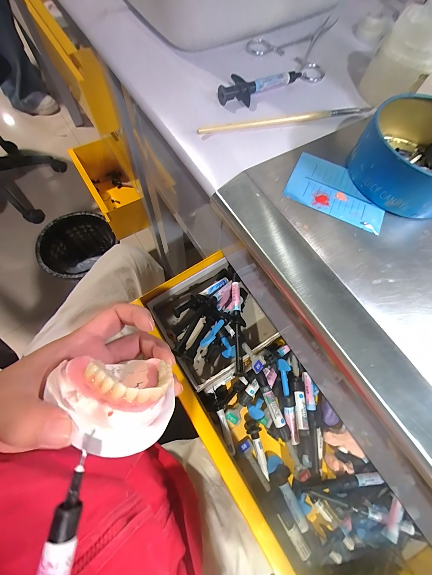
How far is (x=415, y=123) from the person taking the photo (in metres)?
0.221

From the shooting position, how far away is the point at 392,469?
0.883 ft

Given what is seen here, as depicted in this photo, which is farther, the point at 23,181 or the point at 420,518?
the point at 23,181

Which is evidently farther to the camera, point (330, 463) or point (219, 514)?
point (219, 514)

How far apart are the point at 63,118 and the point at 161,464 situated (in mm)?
1647

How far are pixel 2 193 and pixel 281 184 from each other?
1295 millimetres

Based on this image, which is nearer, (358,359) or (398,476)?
(358,359)

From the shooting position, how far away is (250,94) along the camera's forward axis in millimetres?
241

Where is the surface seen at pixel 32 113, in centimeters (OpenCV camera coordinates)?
(-101.4, -95.9, 133.0)

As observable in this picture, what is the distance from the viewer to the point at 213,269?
1.118ft

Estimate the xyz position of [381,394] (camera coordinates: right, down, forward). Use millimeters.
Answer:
(106, 68, 154)

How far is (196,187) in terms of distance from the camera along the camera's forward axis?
0.718 m

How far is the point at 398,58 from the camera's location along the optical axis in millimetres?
225

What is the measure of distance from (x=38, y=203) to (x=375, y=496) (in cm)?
164.4

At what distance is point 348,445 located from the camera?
27.6 cm

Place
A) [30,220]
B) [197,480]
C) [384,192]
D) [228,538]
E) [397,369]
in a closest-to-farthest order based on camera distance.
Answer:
[397,369]
[384,192]
[228,538]
[197,480]
[30,220]

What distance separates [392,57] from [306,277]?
0.782ft

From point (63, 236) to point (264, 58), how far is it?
832 millimetres

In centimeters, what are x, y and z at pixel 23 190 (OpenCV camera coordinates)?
(-97.7, -49.0, 122.1)

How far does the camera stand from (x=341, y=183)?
208mm

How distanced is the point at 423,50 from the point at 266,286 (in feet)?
0.862

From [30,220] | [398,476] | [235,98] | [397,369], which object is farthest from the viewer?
[30,220]

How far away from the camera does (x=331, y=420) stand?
0.290m
